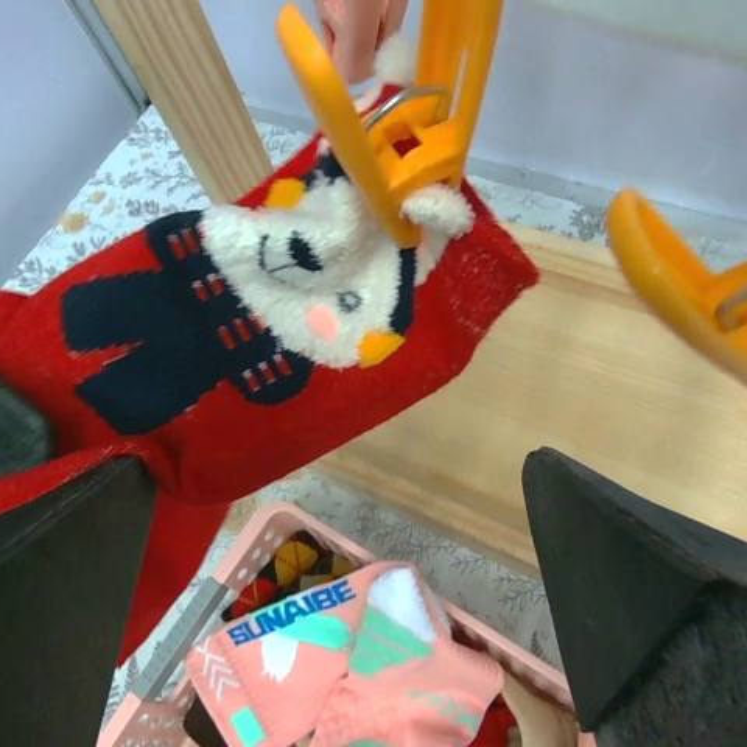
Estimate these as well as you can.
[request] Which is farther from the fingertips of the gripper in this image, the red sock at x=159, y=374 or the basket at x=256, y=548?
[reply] the basket
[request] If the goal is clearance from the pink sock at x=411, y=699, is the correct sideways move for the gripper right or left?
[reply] left
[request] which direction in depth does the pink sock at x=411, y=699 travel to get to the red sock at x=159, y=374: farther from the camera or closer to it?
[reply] closer
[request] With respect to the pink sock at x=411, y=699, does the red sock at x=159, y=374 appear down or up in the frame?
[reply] up
